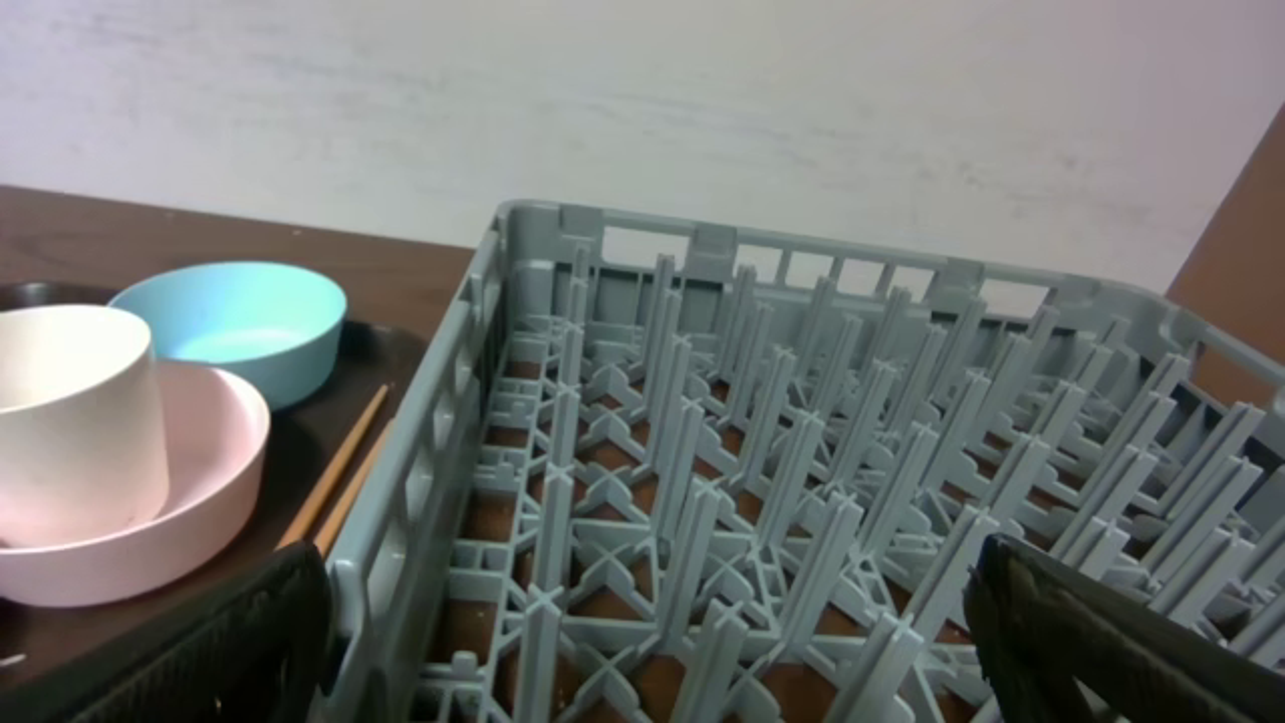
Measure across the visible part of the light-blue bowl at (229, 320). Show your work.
Real size ≈ 11.7 cm
Opposite edges: (158, 275), (336, 361)
Apparent size = √((336 - 158)² + (361 - 275)²) = 198 px
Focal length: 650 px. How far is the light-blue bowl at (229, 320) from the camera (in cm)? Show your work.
Depth = focal length · real size / apparent size = 650 · 11.7 / 198 = 38.4 cm
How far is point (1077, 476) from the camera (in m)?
0.42
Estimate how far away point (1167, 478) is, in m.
0.41
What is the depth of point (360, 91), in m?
0.54
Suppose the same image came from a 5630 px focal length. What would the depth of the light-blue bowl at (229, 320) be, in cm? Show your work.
Depth = focal length · real size / apparent size = 5630 · 11.7 / 198 = 332.7 cm
